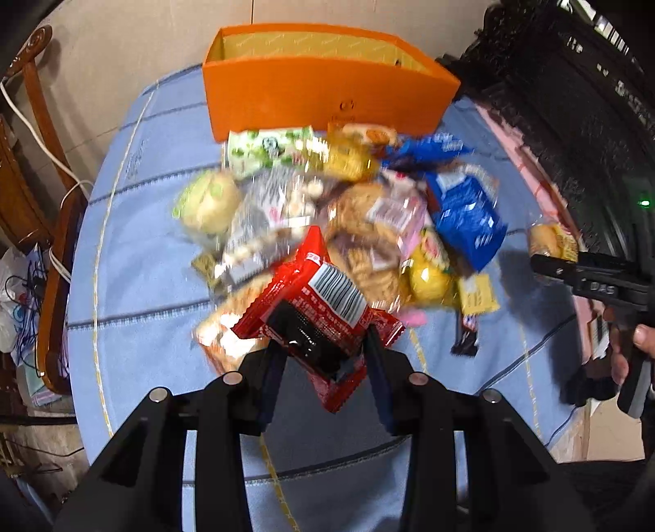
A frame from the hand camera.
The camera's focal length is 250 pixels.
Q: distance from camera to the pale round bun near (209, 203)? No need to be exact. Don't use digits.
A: seven inches
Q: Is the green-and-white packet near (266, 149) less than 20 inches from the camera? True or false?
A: true
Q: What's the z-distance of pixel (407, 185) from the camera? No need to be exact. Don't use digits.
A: ten inches
